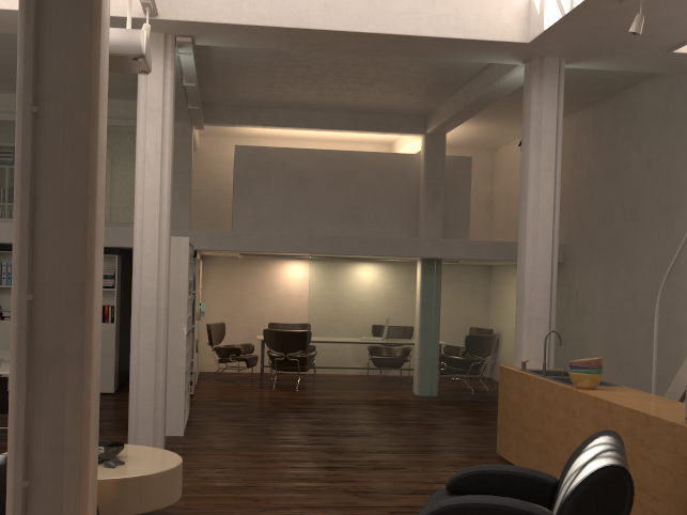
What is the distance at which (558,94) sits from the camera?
11.8 meters

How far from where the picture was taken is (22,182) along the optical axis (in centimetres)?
482

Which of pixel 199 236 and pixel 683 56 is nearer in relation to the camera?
pixel 683 56

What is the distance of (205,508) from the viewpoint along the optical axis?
29.1ft

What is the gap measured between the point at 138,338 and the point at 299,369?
25.0ft

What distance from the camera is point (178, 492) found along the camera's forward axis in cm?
808

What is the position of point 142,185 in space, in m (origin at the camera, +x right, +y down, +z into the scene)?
(-2.36, -0.84, 11.15)

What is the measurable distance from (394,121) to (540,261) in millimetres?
6999

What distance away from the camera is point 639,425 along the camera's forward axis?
26.2ft

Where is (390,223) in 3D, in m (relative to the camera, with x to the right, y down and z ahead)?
(0.92, -0.65, 18.53)

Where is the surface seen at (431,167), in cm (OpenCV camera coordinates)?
(166, -171, 1808)

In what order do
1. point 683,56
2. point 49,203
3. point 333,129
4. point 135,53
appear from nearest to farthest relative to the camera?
point 49,203, point 135,53, point 683,56, point 333,129

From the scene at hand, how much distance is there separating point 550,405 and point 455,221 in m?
8.82

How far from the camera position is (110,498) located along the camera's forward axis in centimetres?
743

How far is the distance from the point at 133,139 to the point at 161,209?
6823 millimetres

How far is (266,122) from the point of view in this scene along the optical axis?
17.7 meters

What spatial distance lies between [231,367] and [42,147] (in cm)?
1554

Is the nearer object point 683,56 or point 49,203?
point 49,203

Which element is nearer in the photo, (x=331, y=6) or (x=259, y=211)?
(x=331, y=6)

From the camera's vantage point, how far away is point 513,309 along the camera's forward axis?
17.7 metres

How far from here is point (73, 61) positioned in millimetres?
4868

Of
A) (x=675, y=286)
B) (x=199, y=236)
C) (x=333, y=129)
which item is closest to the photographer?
(x=675, y=286)

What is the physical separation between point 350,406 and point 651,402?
8.24 metres
